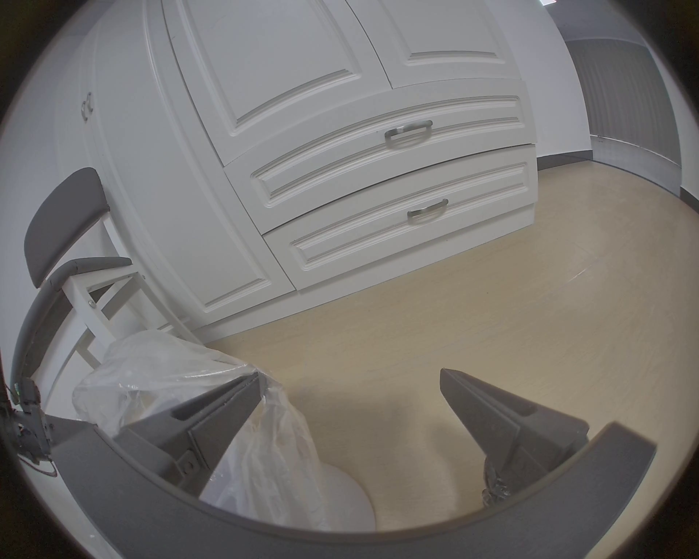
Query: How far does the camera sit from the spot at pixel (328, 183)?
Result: The spot at pixel (328, 183) sits about 37.5 cm away.
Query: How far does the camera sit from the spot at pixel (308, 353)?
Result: The spot at pixel (308, 353) sits about 43.3 cm away.
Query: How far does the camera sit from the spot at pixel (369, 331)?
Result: The spot at pixel (369, 331) sits about 41.9 cm away.
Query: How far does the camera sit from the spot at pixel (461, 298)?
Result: The spot at pixel (461, 298) sits about 38.2 cm away.
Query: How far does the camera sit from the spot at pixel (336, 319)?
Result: The spot at pixel (336, 319) sits about 49.3 cm away.
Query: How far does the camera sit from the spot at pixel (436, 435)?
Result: The spot at pixel (436, 435) sits about 20.5 cm away.
